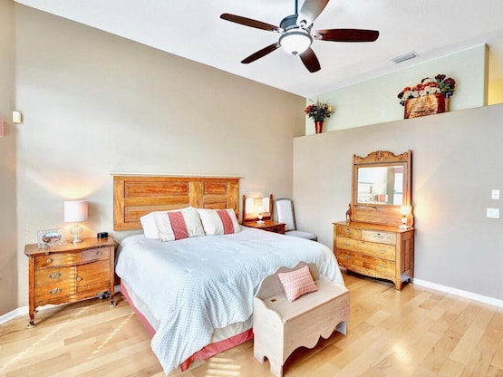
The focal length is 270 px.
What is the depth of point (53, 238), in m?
2.88
